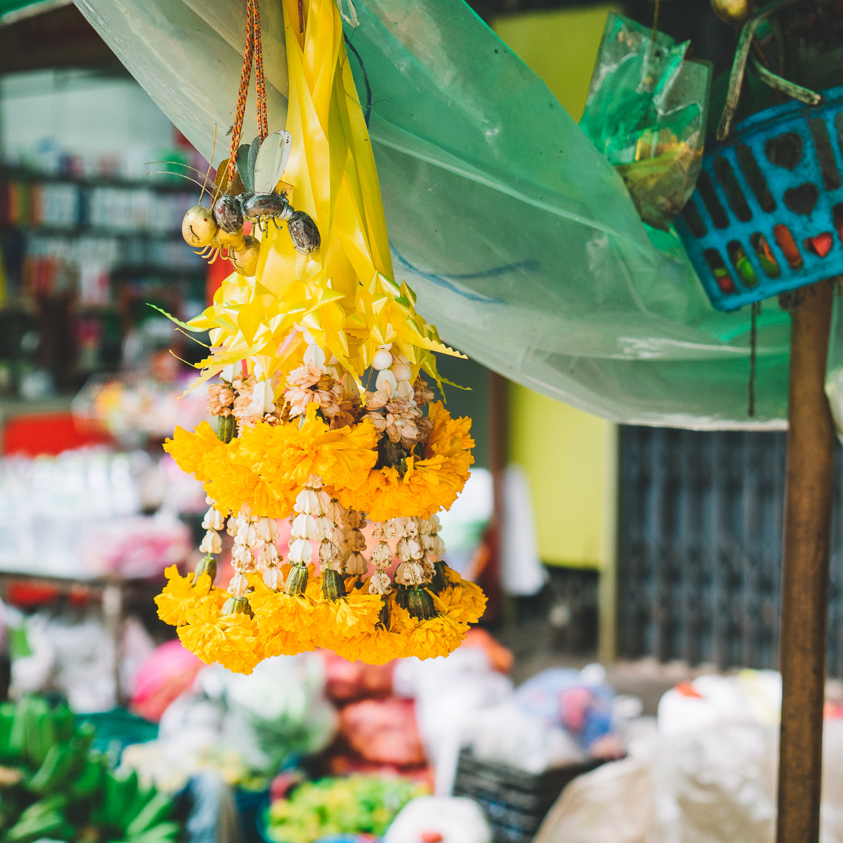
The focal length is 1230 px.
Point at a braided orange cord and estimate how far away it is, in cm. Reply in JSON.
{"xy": [240, 105], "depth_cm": 82.9}
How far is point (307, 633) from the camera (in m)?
0.776
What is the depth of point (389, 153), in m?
0.952
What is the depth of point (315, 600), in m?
0.776
